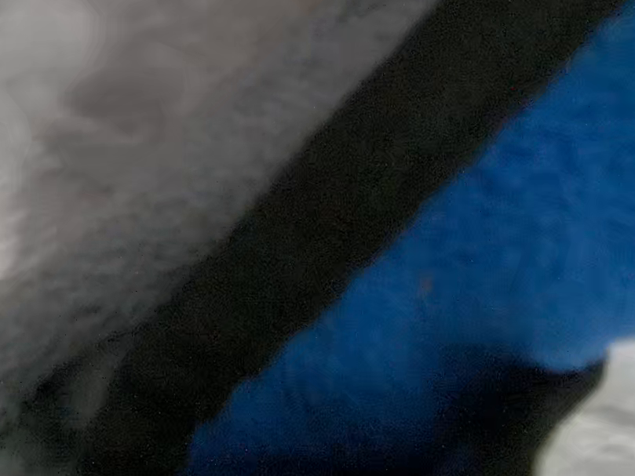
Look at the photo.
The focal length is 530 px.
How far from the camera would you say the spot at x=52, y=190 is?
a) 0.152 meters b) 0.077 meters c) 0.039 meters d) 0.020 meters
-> b)
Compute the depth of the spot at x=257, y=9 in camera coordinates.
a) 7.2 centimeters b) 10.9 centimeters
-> a)
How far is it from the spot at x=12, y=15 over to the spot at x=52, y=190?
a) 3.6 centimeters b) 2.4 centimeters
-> b)
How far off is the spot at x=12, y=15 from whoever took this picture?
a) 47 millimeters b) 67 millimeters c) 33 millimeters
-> b)
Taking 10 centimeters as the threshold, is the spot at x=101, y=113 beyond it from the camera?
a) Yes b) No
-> b)
